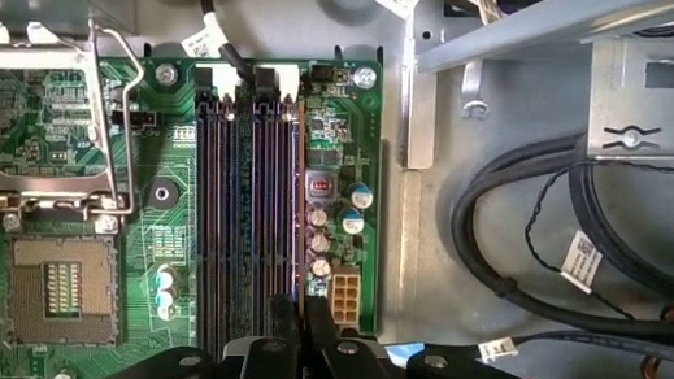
Which side of the frame should the arm head for if it wants to touch the green motherboard @ 173,234: left or right?
=> left
Moving the processor socket away from the photo's centre by pushing: which side is the pusher on, left or right?
=> right
